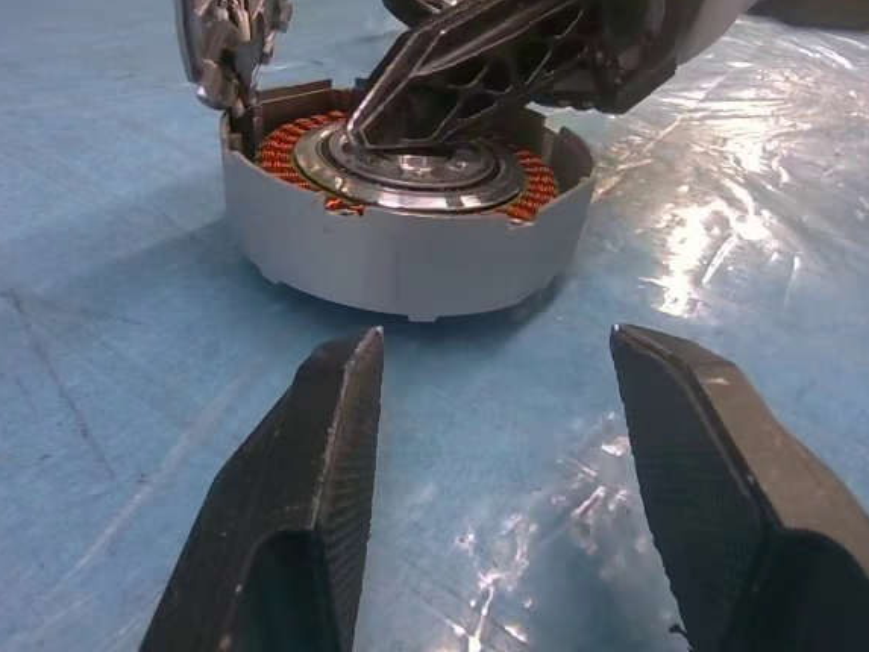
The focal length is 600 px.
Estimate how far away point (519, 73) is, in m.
0.144
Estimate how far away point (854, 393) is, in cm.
14.3
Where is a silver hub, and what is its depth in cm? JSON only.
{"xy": [478, 175], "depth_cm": 14.5}
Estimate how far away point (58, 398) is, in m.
0.114
